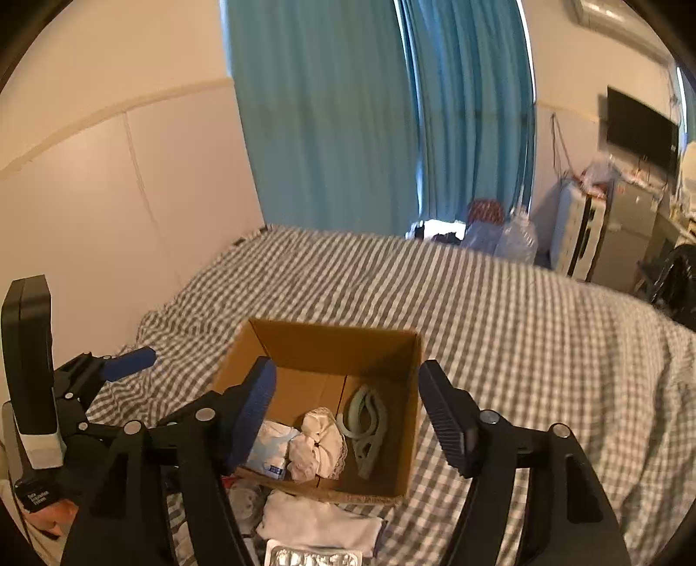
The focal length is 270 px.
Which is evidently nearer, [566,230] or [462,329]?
[462,329]

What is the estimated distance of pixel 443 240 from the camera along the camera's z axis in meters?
1.950

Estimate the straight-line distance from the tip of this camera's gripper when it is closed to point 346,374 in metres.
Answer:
0.254

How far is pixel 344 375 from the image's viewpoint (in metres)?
0.374

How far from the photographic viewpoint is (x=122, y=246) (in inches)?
16.97

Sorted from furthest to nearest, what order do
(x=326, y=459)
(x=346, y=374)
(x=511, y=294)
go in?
1. (x=511, y=294)
2. (x=346, y=374)
3. (x=326, y=459)

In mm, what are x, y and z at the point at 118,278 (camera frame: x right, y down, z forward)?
(-514, -30, 435)

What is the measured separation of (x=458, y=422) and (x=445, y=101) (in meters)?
2.222

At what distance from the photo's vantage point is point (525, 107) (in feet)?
4.176

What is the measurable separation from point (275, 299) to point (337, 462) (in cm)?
34.7

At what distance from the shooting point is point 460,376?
0.342m

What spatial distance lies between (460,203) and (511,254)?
882 millimetres

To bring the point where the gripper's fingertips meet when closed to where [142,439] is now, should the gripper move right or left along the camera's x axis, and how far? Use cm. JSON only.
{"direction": "left", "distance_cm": 6.4}

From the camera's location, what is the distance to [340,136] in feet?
3.541

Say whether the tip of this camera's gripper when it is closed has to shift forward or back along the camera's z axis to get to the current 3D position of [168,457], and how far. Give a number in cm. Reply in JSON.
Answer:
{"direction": "back", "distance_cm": 7.3}

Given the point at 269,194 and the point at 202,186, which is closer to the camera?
the point at 202,186

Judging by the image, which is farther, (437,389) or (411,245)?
(411,245)

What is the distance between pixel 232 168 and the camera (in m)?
0.644

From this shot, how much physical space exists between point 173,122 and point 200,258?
1.206 feet

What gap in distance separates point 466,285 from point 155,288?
2.249 ft

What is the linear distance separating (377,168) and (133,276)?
1.339 metres

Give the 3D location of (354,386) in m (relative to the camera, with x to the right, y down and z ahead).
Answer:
(0.009, 0.131, 0.360)

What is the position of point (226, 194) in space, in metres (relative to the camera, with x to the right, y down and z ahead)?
(-0.335, -0.269, 0.653)

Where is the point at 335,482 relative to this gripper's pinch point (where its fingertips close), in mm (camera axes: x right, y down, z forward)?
(-16, 186, 128)

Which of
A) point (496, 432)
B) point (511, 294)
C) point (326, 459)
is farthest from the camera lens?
point (511, 294)

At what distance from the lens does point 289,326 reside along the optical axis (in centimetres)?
32.2

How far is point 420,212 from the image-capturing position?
2.204 metres
